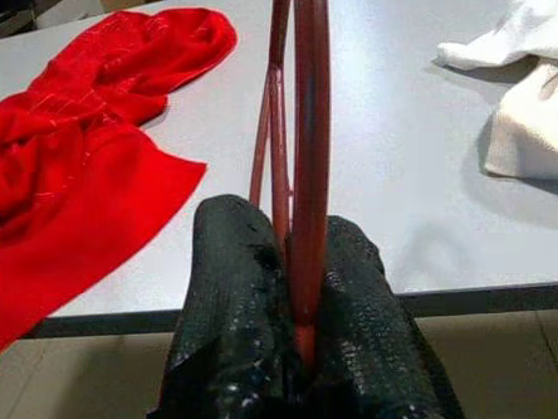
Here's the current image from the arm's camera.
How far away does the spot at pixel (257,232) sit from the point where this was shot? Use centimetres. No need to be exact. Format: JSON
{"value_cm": 8}
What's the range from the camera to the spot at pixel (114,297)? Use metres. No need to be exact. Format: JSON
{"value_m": 0.27}
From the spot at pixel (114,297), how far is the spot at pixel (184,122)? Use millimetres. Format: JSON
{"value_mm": 196}
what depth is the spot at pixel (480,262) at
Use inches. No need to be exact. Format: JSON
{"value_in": 9}
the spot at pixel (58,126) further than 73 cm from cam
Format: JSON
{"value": false}
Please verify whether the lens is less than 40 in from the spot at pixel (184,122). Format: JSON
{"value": true}
